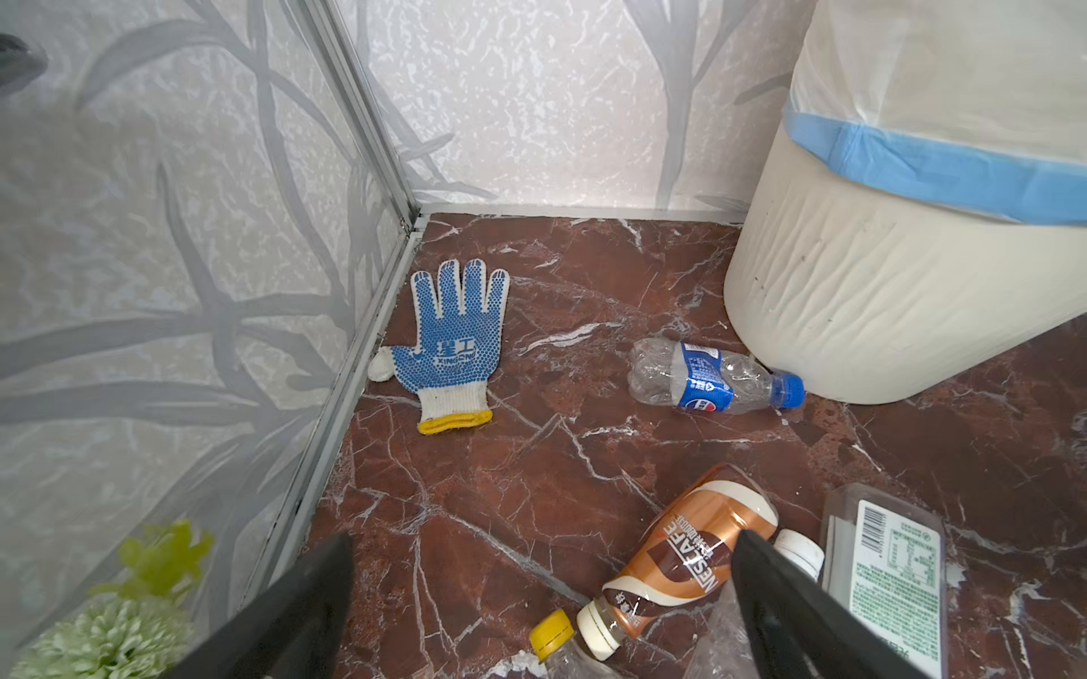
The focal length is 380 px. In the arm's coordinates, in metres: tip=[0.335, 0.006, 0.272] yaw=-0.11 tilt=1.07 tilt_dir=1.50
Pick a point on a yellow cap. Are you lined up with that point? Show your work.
Yellow cap: pixel (552, 632)
Going straight down, the gripper lands at: (560, 601)
Gap right in the picture ≈ -0.005 m
Gap up in the picture ≈ -0.019 m
Picture right, in the arm's axes = (cos(yaw), sin(yaw)) = (cos(-0.11), sin(-0.11)) = (0.994, -0.110)
Picture up, in the arm's axes = (-sin(yaw), cos(yaw)) = (0.110, 0.994)
Move = gap right · picture right + gap up · picture up = -0.005 · (0.994, -0.110) + (-0.019) · (0.110, 0.994) = (-0.007, -0.018) m
New position = tip + move = (0.335, 0.006) + (-0.007, -0.018) = (0.328, -0.012) m
Length of the move = √((-0.007)² + (-0.018)²) = 0.019 m
Lined up (within 0.02 m)? 0.019 < 0.02, so yes
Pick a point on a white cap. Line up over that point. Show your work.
White cap: pixel (794, 545)
Going straight down, the gripper lands at: (560, 601)
Gap right in the picture ≈ 0.174 m
Gap up in the picture ≈ 0.028 m
Picture right, in the arm's axes = (cos(yaw), sin(yaw)) = (cos(-0.11), sin(-0.11)) = (0.994, -0.110)
Picture up, in the arm's axes = (-sin(yaw), cos(yaw)) = (0.110, 0.994)
Move = gap right · picture right + gap up · picture up = 0.174 · (0.994, -0.110) + 0.028 · (0.110, 0.994) = (0.176, 0.009) m
New position = tip + move = (0.335, 0.006) + (0.176, 0.009) = (0.511, 0.015) m
Length of the move = √(0.176² + 0.009²) = 0.176 m
Lined up already (within 0.02 m)? 0.176 ≥ 0.02, so no
